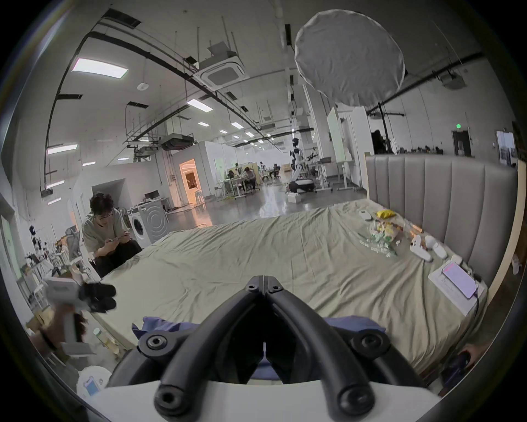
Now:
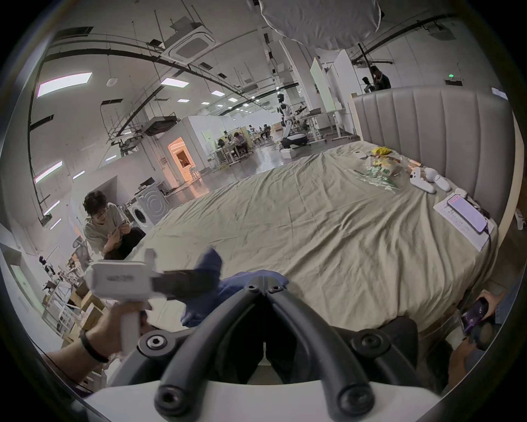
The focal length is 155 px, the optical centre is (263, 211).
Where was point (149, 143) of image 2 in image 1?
[162, 157]
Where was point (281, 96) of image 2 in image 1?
[295, 140]
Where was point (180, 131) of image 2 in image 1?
[194, 153]
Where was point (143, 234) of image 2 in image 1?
[139, 249]
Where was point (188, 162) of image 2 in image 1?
[195, 185]
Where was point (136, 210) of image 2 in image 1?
[135, 220]
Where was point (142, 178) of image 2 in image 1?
[148, 189]
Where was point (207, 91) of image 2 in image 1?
[227, 120]
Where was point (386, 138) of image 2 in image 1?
[392, 201]
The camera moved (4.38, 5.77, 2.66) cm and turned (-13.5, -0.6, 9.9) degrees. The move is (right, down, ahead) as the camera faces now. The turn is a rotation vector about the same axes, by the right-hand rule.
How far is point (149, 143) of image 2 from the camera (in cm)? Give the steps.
Same point in image 1: (162, 157)
Lens distortion: too large to triangulate
Depth by eye ≈ 620.8 cm
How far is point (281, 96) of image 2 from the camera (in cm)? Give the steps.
Same point in image 1: (295, 140)
Lens distortion: too large to triangulate
Depth by eye ≈ 337.1 cm
